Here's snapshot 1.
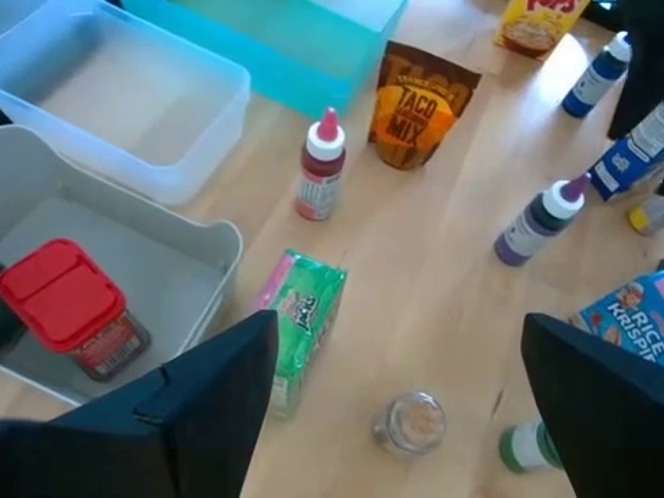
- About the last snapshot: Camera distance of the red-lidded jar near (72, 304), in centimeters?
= 27.5
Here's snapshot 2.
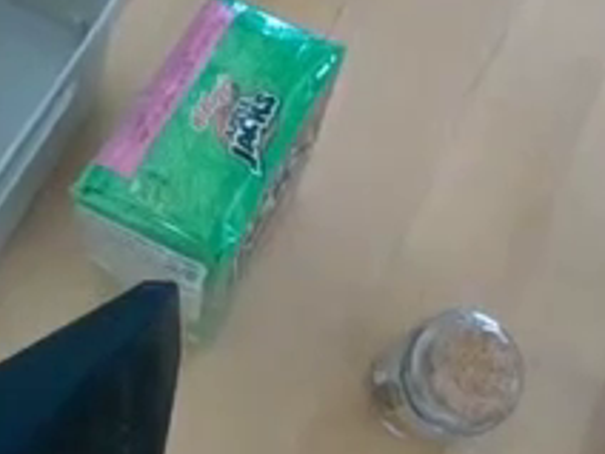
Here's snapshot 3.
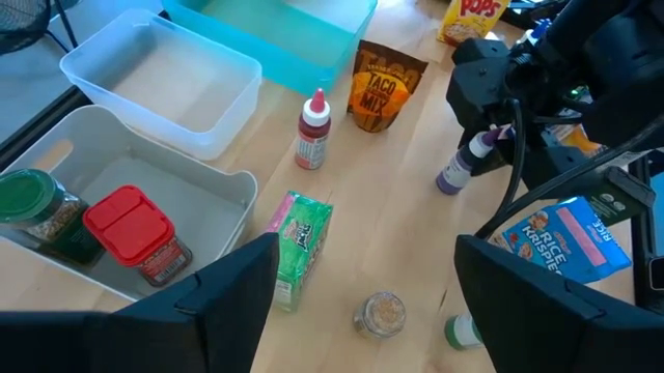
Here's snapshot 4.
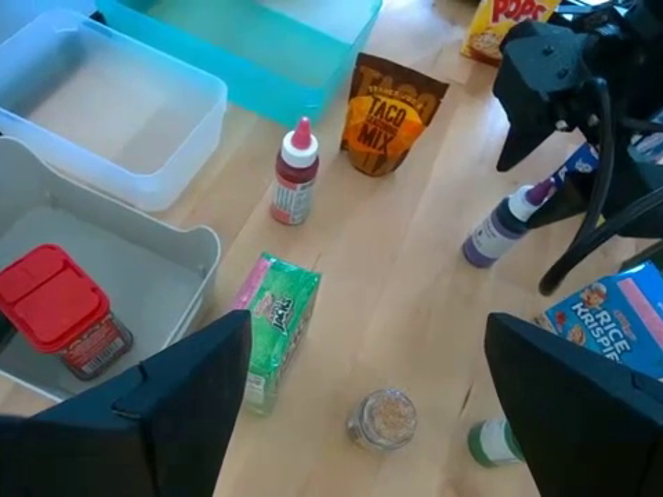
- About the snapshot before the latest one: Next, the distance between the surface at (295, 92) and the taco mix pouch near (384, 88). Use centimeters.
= 13.7
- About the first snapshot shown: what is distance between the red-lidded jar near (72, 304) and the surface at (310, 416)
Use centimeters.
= 17.7
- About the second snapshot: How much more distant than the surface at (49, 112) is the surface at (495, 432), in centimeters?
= 6.5
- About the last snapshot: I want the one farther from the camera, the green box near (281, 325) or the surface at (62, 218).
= surface at (62, 218)
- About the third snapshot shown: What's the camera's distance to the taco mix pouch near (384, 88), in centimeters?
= 40.4
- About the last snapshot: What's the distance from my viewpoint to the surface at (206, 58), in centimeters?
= 44.0
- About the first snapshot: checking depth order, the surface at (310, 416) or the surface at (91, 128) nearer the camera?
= surface at (310, 416)
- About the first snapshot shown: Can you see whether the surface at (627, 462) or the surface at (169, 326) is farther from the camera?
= surface at (169, 326)
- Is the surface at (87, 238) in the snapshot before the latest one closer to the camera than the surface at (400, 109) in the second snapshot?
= Yep
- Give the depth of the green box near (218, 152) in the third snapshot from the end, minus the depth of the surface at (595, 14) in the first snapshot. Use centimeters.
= -39.8
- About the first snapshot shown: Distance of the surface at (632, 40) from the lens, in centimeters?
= 28.7
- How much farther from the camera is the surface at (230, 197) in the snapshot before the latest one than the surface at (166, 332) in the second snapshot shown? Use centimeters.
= 27.3
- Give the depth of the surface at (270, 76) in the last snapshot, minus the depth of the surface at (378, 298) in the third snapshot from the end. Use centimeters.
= 7.5
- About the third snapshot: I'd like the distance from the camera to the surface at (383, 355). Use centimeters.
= 33.7
